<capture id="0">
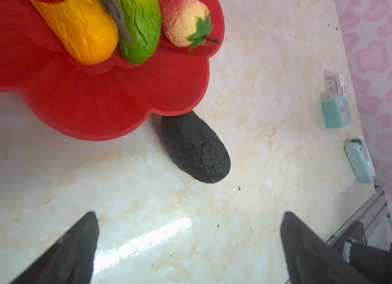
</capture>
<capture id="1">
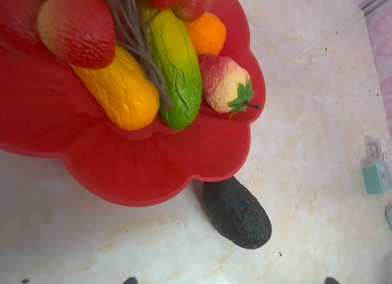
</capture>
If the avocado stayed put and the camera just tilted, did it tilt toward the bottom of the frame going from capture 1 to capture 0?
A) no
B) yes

B) yes

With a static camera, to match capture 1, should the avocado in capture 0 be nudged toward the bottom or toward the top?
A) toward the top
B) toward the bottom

B) toward the bottom

